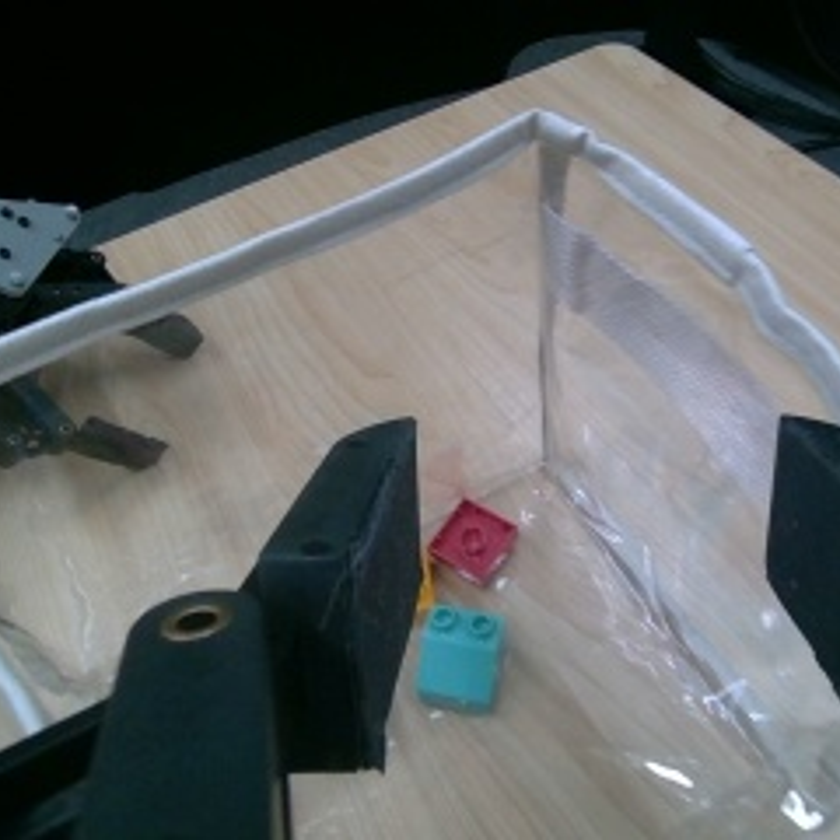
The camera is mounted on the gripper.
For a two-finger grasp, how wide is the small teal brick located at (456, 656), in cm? I'd estimate 3.3 centimetres.
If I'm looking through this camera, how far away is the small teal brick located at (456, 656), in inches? It's 12.3 inches away.
